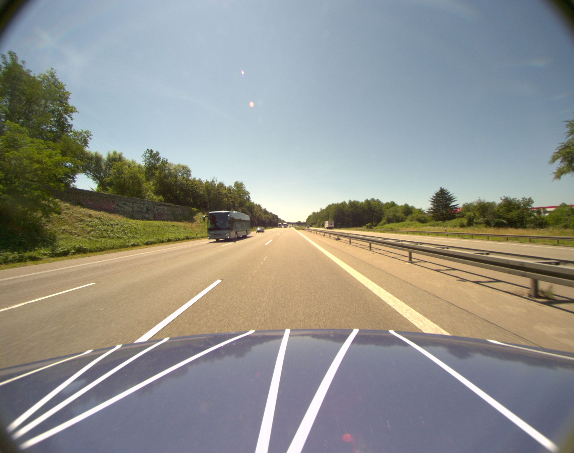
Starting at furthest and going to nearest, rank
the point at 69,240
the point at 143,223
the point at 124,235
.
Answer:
the point at 143,223 → the point at 124,235 → the point at 69,240

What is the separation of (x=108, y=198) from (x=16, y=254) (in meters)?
15.9

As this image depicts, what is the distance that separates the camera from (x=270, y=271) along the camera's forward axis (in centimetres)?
742

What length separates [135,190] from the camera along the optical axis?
1214 inches

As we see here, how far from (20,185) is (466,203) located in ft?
354

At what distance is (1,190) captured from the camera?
1166cm

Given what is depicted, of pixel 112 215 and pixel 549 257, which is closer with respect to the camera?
pixel 549 257

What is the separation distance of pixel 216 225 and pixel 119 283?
17345 millimetres

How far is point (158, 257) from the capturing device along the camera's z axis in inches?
475

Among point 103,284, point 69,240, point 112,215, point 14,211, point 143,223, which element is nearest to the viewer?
point 103,284

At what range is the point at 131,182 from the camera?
30.1 metres

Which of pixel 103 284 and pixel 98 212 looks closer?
pixel 103 284

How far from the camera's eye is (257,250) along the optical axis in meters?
14.0

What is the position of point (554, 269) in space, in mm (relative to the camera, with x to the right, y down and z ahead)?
(9408, 1429, 7117)

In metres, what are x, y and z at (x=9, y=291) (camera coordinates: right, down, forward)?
(-8.11, 1.83, 5.87)

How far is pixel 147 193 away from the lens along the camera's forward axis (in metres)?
35.2

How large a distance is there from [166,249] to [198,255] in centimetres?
635

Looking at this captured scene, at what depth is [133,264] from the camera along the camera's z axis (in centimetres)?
968

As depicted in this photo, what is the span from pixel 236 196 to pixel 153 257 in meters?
63.5

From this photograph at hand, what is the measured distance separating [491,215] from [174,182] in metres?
86.5

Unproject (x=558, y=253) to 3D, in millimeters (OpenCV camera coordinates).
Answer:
(15871, 1464, 11845)

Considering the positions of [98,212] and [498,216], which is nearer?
[98,212]

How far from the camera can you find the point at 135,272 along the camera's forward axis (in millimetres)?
7886
